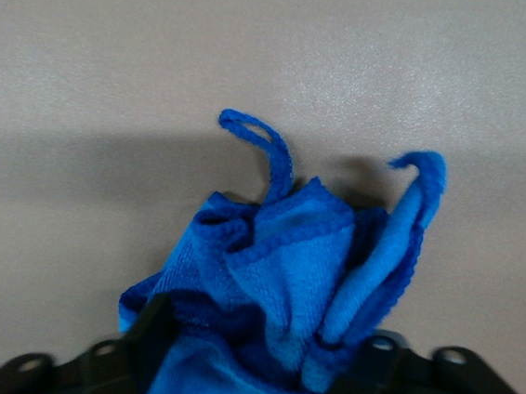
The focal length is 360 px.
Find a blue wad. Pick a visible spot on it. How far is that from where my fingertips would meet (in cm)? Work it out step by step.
Where the fingertips would meet: pixel (253, 305), depth ≈ 16.4 cm
Blue wad: pixel (280, 284), depth ≈ 12.0 cm
Forward = object depth - fingertip depth = 12.0 - 16.4 = -4.4 cm
Right of the fingertips ≈ 1.2 cm
Down from the fingertips ≈ -2.3 cm
Total distance = sqrt(forward^2 + right^2 + down^2) = sqrt((-4.4)^2 + 1.2^2 + (-2.3)^2) = 5.1 cm
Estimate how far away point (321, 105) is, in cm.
14.6
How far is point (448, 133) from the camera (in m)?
0.146
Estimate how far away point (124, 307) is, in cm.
13.8
